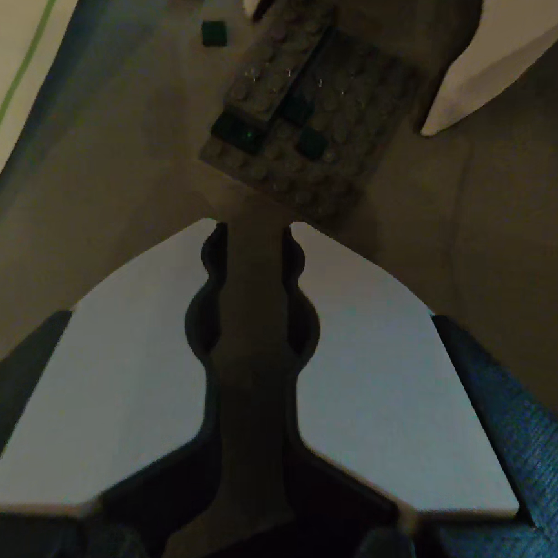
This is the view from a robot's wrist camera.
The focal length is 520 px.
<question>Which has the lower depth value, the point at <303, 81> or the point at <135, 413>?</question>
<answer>the point at <135, 413></answer>
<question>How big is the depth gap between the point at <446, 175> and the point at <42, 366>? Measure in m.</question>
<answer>roughly 0.088m</answer>
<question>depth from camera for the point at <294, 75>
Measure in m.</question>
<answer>roughly 0.161m</answer>
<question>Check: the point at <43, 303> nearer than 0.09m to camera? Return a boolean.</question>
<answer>false</answer>
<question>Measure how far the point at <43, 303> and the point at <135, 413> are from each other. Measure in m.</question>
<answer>roughly 0.094m</answer>
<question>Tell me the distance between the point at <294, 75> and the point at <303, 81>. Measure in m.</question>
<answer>roughly 0.011m</answer>
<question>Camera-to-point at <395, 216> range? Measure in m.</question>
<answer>roughly 0.165m</answer>
